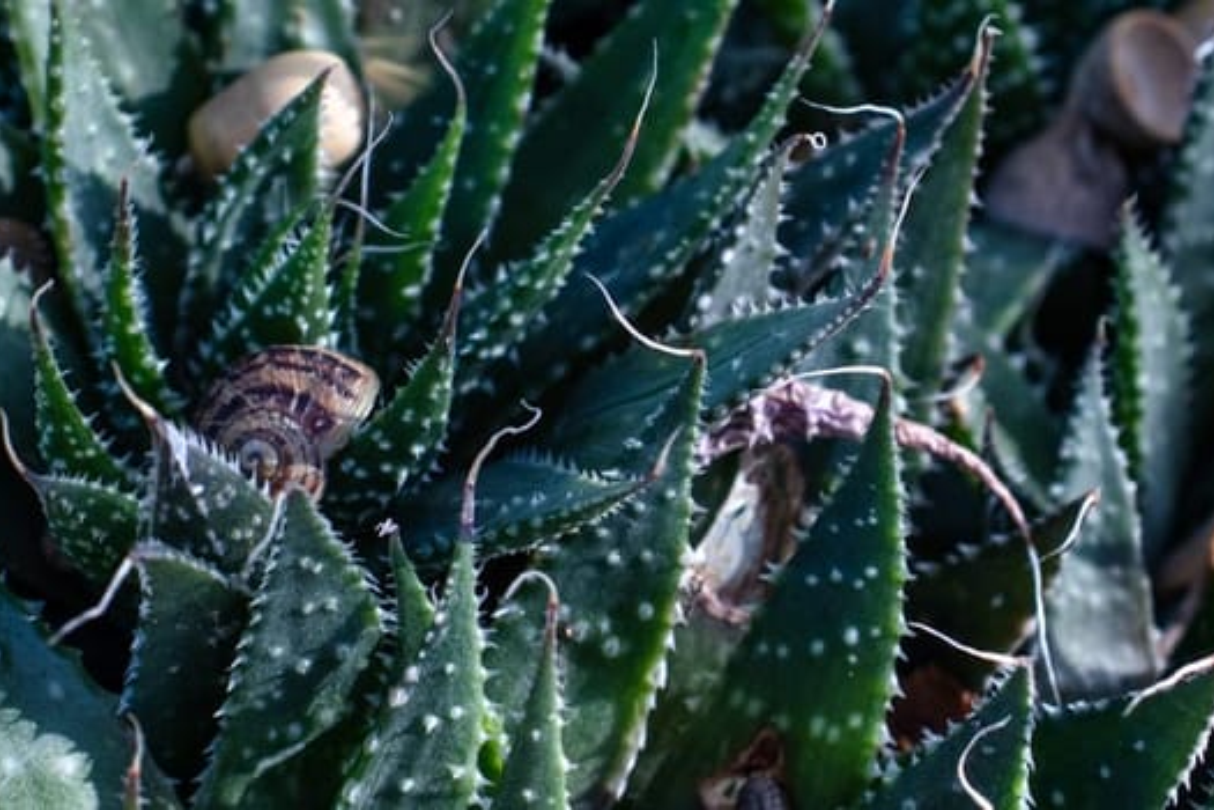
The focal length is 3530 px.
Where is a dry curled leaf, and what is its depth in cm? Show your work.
Location: (842, 422)
Edges: (736, 410), (1025, 512)
Span in the image = √((1025 - 736)² + (512 - 410)²) = 306 px
Physical span ≈ 4.4 cm
Distance = focal length · physical span / span in the image = 3530 · 4.4 / 306 = 50.8 cm
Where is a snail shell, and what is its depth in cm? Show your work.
Location: (290, 413)
Edges: (213, 440), (375, 380)
Span in the image = √((375 - 213)² + (440 - 380)²) = 173 px
Physical span ≈ 2.3 cm
Distance = focal length · physical span / span in the image = 3530 · 2.3 / 173 = 46.9 cm
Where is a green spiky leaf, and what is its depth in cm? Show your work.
Location: (1101, 556)
Edges: (1097, 348), (1104, 695)
Span in the image = √((1104 - 1097)² + (695 - 348)²) = 347 px
Physical span ≈ 5.2 cm
Distance = focal length · physical span / span in the image = 3530 · 5.2 / 347 = 52.9 cm
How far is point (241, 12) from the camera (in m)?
0.552
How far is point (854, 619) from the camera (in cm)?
48.0
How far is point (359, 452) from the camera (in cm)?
48.2
